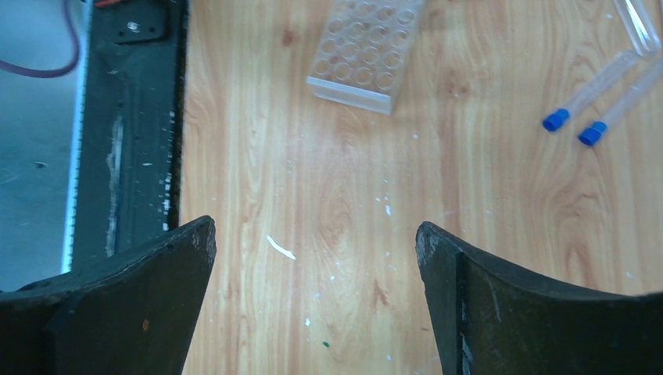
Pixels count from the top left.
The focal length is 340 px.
Q1. Which direction in the camera image, right or left, would you advise sending the gripper so it ends up farther from the blue cap at pixel (553, 123)?
a) right
b) left
A1. b

Q2. Using clock directions with 12 straight ahead, is the blue cap at pixel (553, 123) nearer 3 o'clock or 9 o'clock for someone in front of the camera facing it?
a) 3 o'clock
b) 9 o'clock
A2. b

